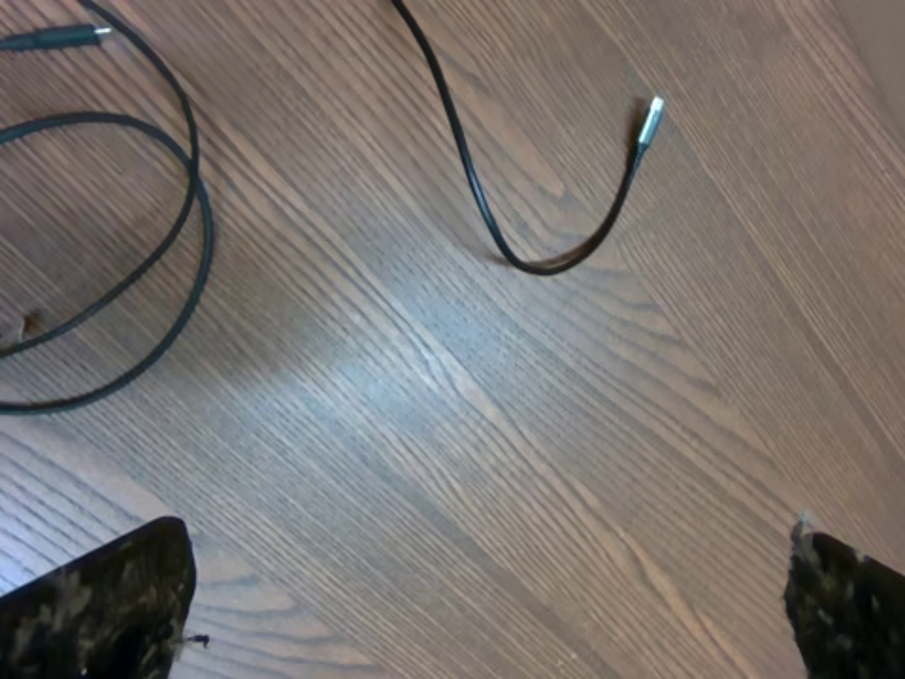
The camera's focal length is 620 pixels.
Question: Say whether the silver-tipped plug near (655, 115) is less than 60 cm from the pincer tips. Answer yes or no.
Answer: yes

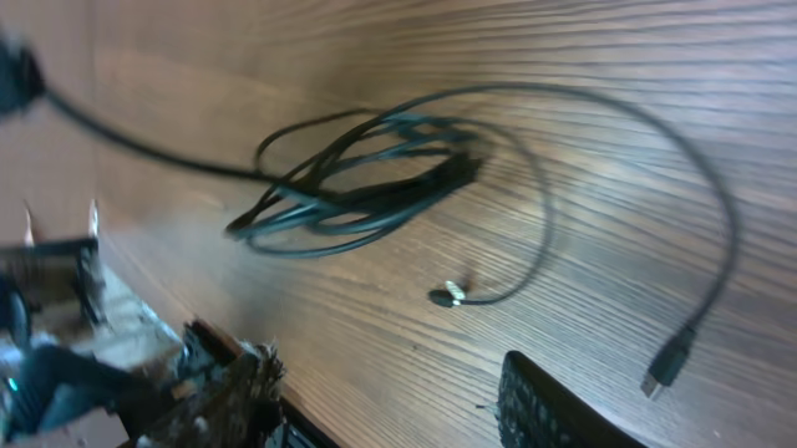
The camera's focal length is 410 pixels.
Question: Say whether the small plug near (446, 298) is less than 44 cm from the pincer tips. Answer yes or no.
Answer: yes

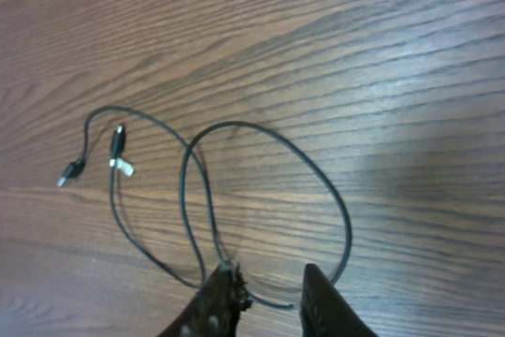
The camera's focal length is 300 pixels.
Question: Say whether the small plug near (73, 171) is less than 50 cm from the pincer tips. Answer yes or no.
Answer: yes

